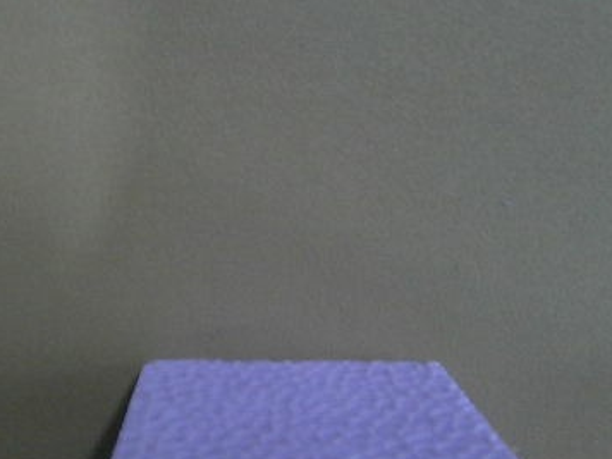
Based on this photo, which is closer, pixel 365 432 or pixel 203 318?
pixel 365 432

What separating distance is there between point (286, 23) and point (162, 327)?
0.065 m

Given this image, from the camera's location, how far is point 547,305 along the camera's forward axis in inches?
6.53

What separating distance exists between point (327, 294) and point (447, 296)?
0.024 m

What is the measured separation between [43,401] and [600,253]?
0.116 meters

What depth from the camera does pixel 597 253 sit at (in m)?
0.165

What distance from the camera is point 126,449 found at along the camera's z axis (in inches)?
4.71

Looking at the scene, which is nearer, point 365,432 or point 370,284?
point 365,432

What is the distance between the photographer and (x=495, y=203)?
0.530ft

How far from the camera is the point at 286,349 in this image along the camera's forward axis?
16.2 cm

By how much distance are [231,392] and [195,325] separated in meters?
0.020

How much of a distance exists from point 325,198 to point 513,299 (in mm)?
43

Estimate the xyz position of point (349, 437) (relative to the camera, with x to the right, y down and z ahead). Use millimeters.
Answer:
(7, 33, 128)

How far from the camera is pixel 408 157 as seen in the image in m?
0.158

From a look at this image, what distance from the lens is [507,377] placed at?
16.8 centimetres

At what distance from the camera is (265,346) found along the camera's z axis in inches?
6.37

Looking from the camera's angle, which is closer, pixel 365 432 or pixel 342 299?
pixel 365 432

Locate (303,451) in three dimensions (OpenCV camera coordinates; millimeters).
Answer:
(0, 34, 122)

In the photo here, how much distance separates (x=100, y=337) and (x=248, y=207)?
0.131 ft

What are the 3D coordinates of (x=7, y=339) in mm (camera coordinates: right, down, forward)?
(-60, 22, 156)

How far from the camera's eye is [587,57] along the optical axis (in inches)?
6.25
